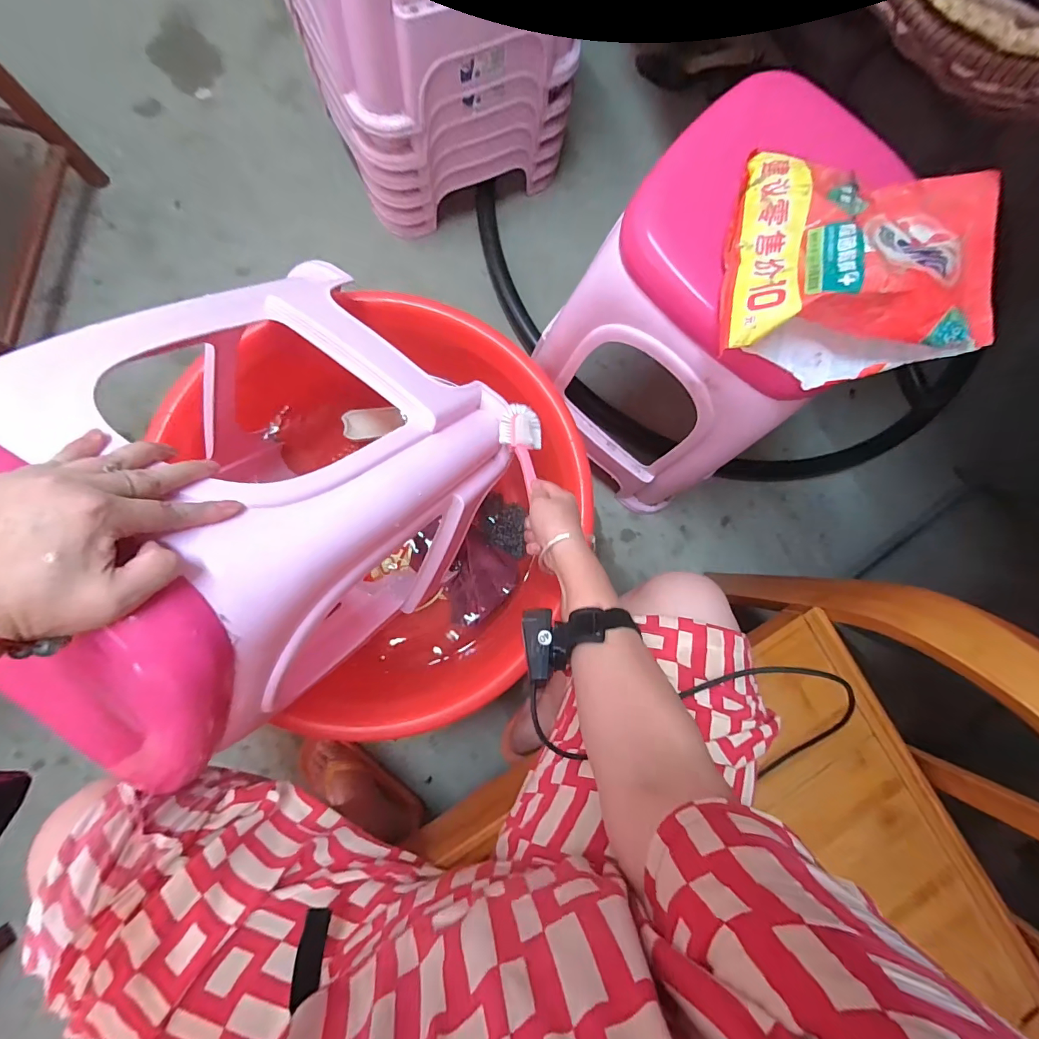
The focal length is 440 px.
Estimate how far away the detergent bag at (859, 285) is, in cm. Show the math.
Endpoints: (724, 272), (994, 272)
Real size ≈ 24.9 cm
Size in pixels = 994 − 724 = 270 px
Depth = focal length × real size / size in pixels = 440 × 24.9 / 270 = 40.6 cm
